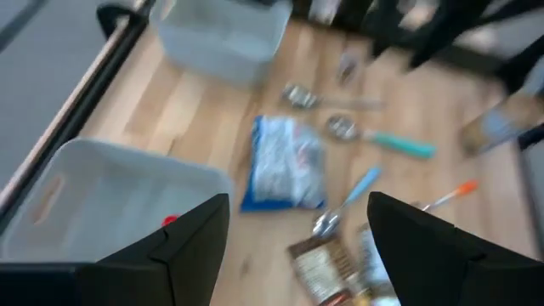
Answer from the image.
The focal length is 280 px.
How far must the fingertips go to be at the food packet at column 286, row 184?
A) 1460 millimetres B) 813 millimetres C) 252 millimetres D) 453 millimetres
C

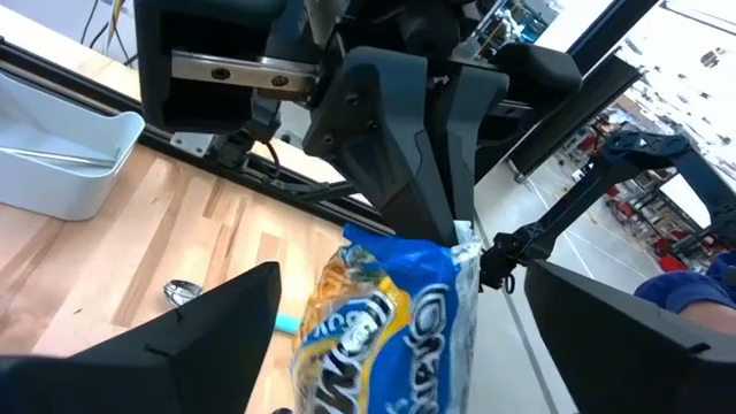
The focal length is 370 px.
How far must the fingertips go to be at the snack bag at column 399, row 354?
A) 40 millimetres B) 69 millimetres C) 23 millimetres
C

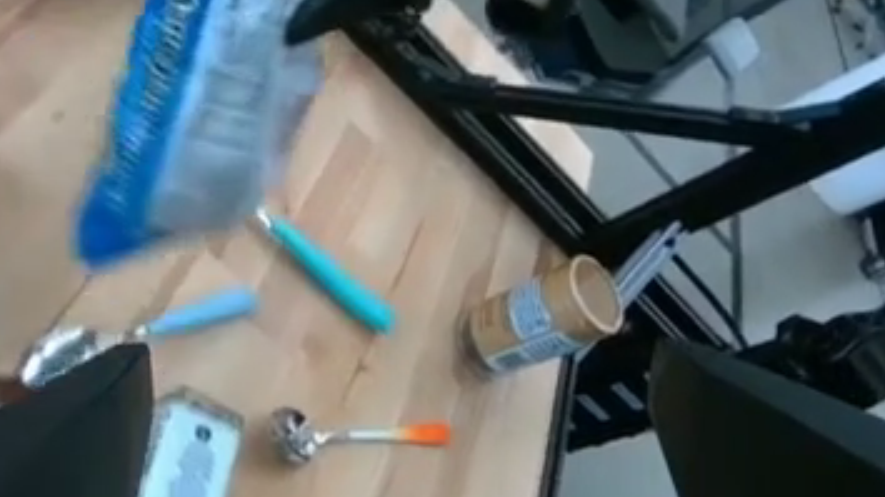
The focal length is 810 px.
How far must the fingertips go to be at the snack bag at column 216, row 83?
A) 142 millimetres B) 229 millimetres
B

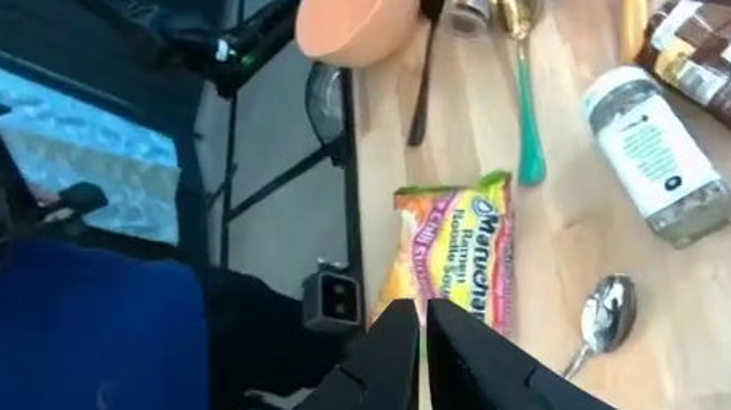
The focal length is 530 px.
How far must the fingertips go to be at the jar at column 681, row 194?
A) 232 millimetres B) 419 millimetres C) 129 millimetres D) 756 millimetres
A

